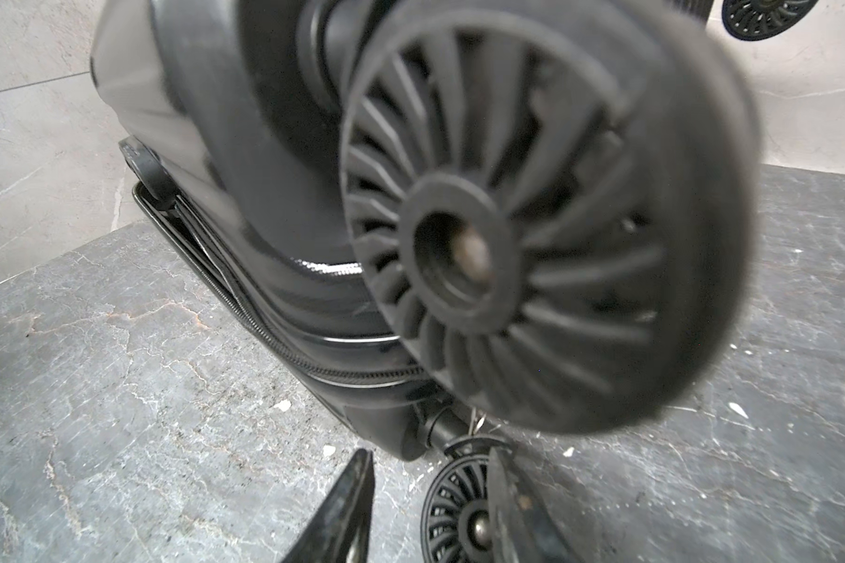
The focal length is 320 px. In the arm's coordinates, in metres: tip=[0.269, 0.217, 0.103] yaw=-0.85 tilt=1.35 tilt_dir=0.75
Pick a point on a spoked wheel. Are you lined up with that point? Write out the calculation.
Spoked wheel: at (756, 20)
Spot straight below the gripper: (456, 531)
Offset right in the image ≈ 0.260 m
Offset up in the image ≈ 0.278 m
Image right, in the arm's axes = (cos(yaw), sin(yaw)) = (cos(-0.85), sin(-0.85)) = (0.660, -0.751)
Image up, in the arm's axes = (-sin(yaw), cos(yaw)) = (0.751, 0.660)
Move = offset right * image right + offset up * image up = 0.260 * (0.660, -0.751) + 0.278 * (0.751, 0.660) = (0.380, -0.012) m
Goal = tip + move = (0.269, 0.217) + (0.380, -0.012) = (0.649, 0.205) m
Distance to move = sqrt(0.380^2 + (-0.012)^2) = 0.380 m
Lined up (within 0.02 m)? 0.380 >= 0.02, so no
